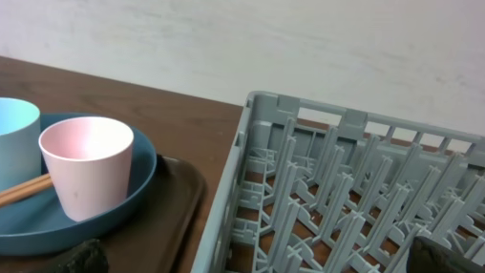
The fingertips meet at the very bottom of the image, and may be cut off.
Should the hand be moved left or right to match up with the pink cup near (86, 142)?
Left!
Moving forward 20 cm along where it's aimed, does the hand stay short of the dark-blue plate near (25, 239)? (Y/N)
N
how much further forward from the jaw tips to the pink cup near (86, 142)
0.206 m or so.
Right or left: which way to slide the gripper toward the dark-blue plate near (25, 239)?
Going by the photo, left.
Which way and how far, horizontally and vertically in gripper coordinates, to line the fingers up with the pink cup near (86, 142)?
In the gripper's own frame, pointing the fingers straight at the pink cup near (86, 142) calls for a shift of 0.162 m left and 0.047 m down.
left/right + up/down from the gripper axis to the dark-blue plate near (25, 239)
The gripper should go 0.164 m left and 0.079 m down.
